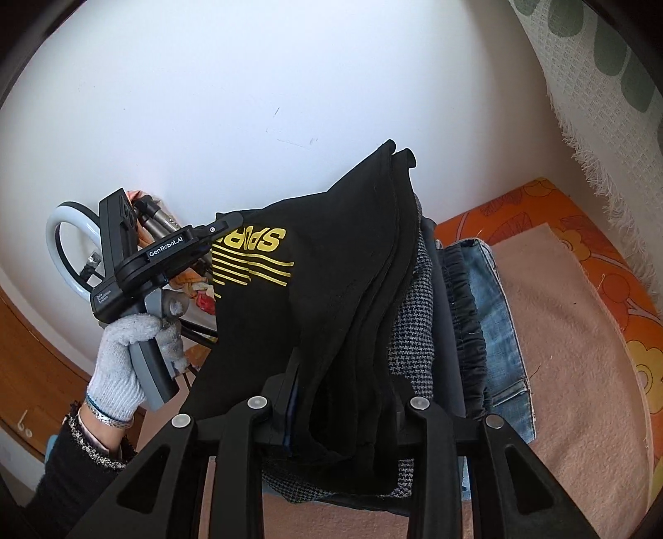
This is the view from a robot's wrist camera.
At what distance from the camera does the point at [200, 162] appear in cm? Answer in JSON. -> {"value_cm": 28}
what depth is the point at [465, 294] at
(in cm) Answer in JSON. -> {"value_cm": 16}
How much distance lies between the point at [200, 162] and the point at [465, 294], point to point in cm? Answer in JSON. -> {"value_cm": 34}
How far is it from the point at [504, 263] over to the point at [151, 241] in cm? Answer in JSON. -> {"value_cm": 43}
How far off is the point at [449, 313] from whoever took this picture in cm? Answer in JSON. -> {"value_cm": 15}
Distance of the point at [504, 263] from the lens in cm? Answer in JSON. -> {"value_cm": 22}
